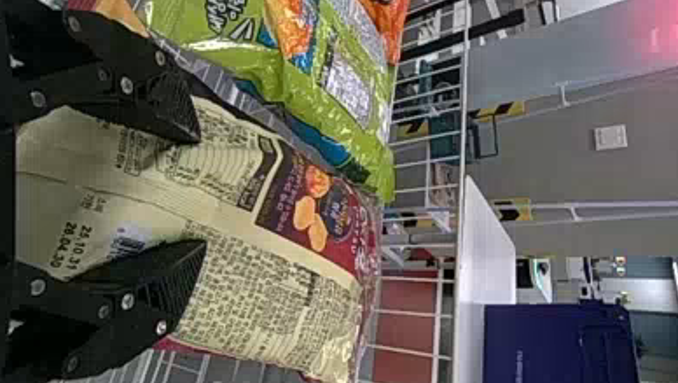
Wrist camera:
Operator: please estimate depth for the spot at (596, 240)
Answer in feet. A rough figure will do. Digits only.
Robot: 7
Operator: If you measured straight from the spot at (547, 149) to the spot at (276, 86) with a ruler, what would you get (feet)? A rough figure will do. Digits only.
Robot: 7
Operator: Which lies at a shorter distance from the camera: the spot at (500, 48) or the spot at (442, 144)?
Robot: spot at (442, 144)
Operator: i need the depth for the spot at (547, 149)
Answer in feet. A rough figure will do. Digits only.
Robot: 7
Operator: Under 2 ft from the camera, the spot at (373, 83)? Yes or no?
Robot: yes
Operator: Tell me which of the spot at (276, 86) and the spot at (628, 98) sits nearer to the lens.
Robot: spot at (276, 86)
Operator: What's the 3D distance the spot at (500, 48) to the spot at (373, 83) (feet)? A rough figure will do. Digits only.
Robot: 7
